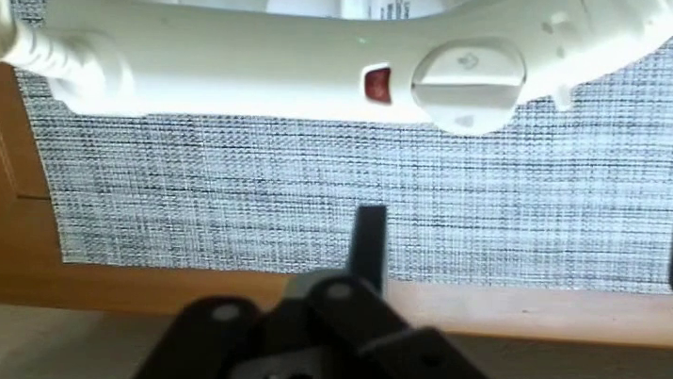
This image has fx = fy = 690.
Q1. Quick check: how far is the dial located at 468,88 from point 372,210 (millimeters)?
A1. 65 mm

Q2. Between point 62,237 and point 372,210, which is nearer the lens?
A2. point 372,210

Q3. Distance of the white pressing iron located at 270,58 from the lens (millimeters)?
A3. 210 mm

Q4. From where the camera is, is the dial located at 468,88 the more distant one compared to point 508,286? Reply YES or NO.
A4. NO

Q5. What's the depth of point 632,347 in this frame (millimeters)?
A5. 393 mm

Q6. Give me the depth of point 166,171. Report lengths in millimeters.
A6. 392 mm

